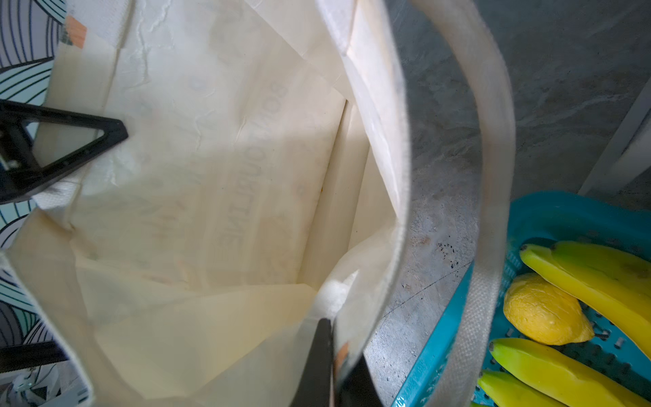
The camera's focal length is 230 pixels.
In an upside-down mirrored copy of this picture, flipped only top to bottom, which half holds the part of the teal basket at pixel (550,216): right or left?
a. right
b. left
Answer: a.
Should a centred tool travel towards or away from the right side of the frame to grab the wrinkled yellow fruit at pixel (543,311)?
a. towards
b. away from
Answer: a.
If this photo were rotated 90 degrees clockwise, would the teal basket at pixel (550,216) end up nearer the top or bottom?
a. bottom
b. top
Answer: a.
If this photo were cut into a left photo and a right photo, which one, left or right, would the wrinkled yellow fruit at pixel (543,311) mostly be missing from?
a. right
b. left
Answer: b.
